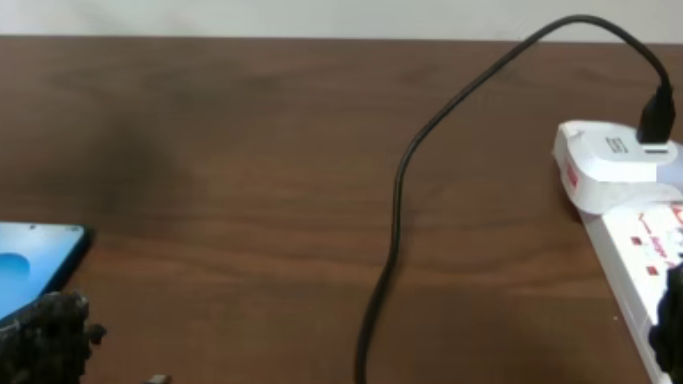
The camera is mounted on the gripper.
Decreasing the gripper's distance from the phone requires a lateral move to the left.
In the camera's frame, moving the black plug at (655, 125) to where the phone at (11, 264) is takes 14 in to the left, 3 in down and 0 in forward.
